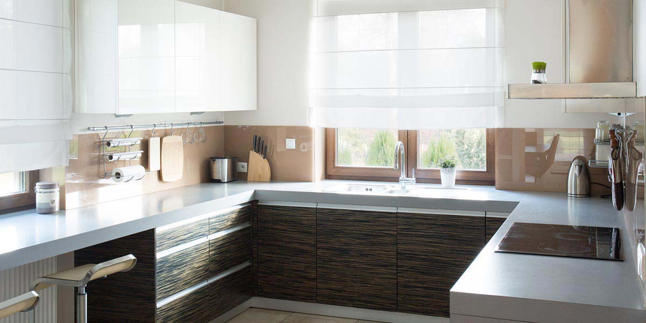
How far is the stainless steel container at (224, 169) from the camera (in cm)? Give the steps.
Edge pixels: (209, 169), (236, 169)
Actual size: about 22.1 cm
Apparent size = 236 - 209 = 27 px
Focal length: about 630 px
Distance from the camera = focal length * actual size / apparent size = 630 * 22.1 / 27 = 515.7 cm
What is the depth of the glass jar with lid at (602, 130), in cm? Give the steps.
Edge pixels: (602, 120), (602, 141)
Actual size: about 13.3 cm
Apparent size = 141 - 120 = 21 px
Distance from the camera = focal length * actual size / apparent size = 630 * 13.3 / 21 = 399.0 cm
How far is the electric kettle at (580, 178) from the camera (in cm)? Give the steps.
Edge pixels: (579, 155), (579, 197)
Actual size: about 27.9 cm
Apparent size = 197 - 155 = 42 px
Distance from the camera = focal length * actual size / apparent size = 630 * 27.9 / 42 = 418.5 cm
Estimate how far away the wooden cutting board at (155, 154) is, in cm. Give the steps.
Edge pixels: (154, 137), (154, 171)
Actual size: about 23.9 cm
Apparent size = 171 - 137 = 34 px
Distance from the camera = focal length * actual size / apparent size = 630 * 23.9 / 34 = 442.9 cm
